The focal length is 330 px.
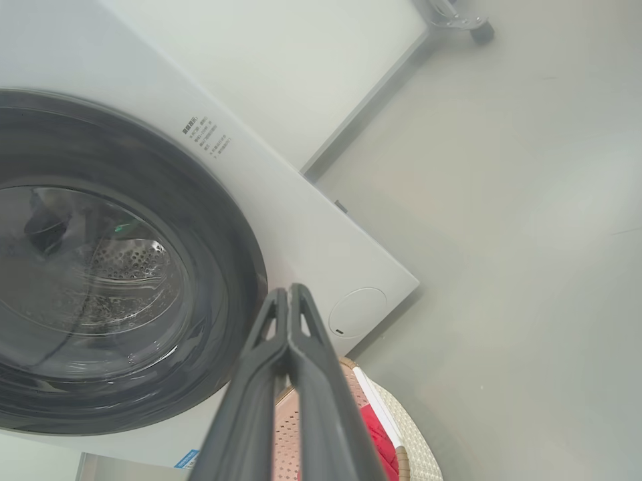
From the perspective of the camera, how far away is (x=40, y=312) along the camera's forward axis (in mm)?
406

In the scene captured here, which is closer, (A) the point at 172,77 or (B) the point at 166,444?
(A) the point at 172,77

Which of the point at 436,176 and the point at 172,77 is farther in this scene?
the point at 436,176

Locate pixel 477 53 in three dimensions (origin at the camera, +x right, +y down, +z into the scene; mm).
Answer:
(353, -427, 816)

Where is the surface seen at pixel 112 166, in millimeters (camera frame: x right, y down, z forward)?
(-198, -71, 299)

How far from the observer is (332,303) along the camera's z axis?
51.6 centimetres

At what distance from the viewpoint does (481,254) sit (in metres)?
0.556

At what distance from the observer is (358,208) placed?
84.9 cm

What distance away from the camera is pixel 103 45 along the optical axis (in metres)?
0.272

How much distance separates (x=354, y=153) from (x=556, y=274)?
0.655m

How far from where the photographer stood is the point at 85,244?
407 millimetres

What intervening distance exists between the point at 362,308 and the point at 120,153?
41.6 cm

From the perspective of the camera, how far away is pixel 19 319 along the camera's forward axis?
1.274 ft

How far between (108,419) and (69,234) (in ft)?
0.903

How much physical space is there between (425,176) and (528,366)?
1.420 feet

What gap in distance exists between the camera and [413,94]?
0.926 metres

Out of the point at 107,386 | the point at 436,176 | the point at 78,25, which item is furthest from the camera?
the point at 436,176

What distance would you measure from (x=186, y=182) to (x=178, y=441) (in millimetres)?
479

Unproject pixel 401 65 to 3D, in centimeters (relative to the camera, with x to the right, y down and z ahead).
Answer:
(21.9, -48.3, 97.3)

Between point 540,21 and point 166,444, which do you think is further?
point 540,21

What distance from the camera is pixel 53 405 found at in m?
0.404

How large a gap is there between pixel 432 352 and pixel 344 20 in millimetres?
804

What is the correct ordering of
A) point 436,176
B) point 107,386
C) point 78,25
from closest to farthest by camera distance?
1. point 78,25
2. point 107,386
3. point 436,176
